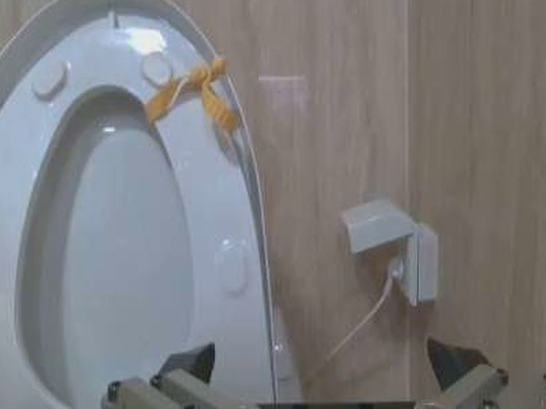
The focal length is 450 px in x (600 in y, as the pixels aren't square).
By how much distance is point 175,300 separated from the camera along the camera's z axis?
58.6cm

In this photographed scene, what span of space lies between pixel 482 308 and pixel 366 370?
13.64 inches

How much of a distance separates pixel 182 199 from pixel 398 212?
0.40 m

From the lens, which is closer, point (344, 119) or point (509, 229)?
point (509, 229)

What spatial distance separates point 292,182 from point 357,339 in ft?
0.92

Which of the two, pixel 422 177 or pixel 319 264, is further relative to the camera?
pixel 319 264

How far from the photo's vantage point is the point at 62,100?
0.55m

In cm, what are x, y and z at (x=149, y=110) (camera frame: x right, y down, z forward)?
(-14.7, -8.5, 54.3)

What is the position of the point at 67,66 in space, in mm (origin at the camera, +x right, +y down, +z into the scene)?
(-248, -125, 555)

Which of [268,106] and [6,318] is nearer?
[6,318]

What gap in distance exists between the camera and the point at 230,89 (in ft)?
1.81

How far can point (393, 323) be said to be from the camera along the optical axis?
0.89 metres

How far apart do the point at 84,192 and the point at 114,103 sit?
94 millimetres

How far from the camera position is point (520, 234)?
0.51m

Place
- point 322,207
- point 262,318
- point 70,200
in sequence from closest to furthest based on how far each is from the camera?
point 262,318 < point 70,200 < point 322,207

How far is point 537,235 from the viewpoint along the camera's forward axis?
48.2cm

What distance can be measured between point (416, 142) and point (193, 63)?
0.45 metres

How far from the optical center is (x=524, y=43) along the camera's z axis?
50.2cm

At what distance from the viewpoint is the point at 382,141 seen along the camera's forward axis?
0.86m

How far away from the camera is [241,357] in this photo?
51.3 cm

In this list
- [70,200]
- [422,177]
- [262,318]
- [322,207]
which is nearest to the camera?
[262,318]

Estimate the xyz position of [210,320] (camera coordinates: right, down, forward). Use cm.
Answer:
(-7.2, 10.0, 51.2)

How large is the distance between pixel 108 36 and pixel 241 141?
197 millimetres
